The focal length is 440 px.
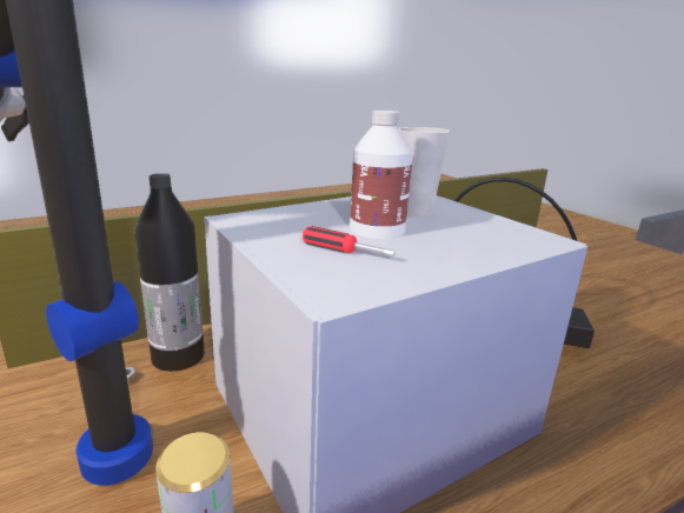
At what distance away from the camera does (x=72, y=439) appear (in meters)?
0.557

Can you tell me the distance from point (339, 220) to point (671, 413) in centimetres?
55.8

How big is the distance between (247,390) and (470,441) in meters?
0.267

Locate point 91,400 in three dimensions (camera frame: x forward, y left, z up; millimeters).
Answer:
(473, 279, -160)

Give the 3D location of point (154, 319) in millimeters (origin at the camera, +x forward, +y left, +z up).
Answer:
(658, 290, -97)

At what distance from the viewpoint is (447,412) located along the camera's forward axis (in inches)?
19.17

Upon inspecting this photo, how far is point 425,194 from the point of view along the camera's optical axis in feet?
1.916

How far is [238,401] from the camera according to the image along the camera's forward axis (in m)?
0.576

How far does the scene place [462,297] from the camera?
42.9cm

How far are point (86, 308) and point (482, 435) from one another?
0.467m

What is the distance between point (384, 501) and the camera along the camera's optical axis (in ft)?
1.576

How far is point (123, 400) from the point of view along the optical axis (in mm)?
494

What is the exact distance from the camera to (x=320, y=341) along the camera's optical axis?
1.146 feet

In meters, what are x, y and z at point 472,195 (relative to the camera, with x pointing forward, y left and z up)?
(1.443, -0.416, 0.198)

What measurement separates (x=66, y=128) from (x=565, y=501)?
25.72 inches

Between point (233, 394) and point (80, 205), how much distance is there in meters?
0.324

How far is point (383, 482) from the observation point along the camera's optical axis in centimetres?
46.7
